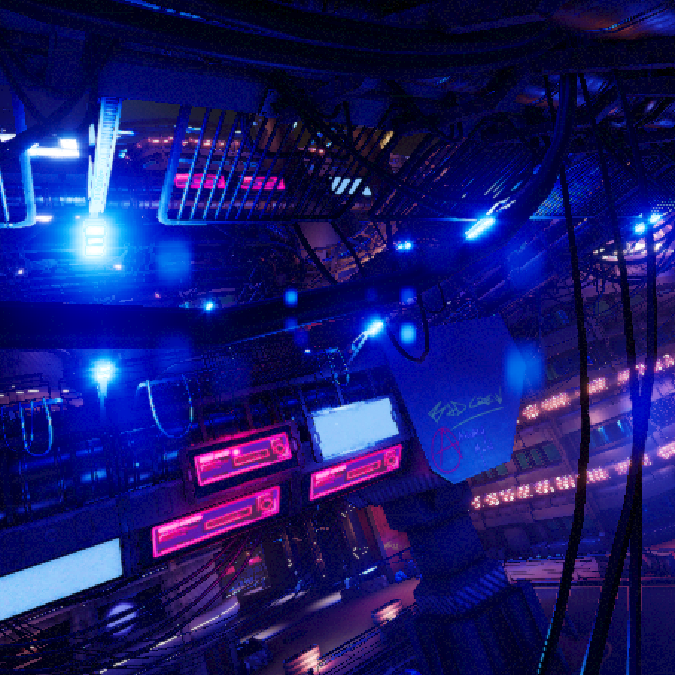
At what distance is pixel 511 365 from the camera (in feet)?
70.9

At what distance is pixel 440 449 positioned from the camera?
18.0m

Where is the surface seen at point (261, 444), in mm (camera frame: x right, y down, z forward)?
(-2354, 3286, 15024)

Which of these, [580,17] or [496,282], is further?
[496,282]

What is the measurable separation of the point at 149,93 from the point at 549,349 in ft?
102

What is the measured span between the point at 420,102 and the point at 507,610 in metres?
19.9

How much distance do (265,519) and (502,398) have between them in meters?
11.1

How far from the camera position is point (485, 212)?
9385 mm

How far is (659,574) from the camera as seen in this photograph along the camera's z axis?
2298cm

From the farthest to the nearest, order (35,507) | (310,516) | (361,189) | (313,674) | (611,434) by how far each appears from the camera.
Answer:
1. (310,516)
2. (611,434)
3. (313,674)
4. (35,507)
5. (361,189)

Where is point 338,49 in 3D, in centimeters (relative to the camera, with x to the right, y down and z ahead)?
(1, -124, 198)

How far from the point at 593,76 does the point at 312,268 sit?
31.6m

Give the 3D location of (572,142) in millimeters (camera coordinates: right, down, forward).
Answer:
(3637, -3029, 7181)

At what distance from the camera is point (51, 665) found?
27.2 meters

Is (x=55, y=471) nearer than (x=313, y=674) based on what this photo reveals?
Yes

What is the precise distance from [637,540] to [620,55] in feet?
10.8

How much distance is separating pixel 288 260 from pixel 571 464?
21.8 m

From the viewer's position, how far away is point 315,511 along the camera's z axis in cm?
4945

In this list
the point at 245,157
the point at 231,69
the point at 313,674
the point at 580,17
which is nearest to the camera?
the point at 580,17

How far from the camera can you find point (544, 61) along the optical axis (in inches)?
149

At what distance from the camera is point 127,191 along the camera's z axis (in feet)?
167

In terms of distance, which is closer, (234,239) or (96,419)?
(96,419)

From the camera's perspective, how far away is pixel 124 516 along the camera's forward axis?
13.0 metres
